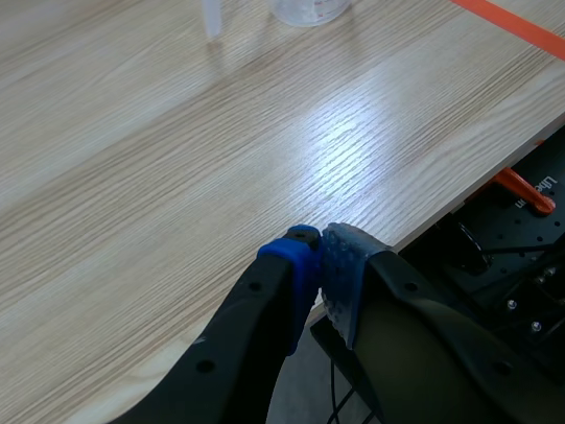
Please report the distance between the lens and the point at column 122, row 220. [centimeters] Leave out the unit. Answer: 28.5
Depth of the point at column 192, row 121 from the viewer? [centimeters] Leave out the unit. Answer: 32.5
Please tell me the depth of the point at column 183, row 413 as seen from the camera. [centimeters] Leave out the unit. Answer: 6.1
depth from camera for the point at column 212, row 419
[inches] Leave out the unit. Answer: 2.3
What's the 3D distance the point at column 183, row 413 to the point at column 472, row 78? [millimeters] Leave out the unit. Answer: 318
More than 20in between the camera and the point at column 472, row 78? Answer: No.
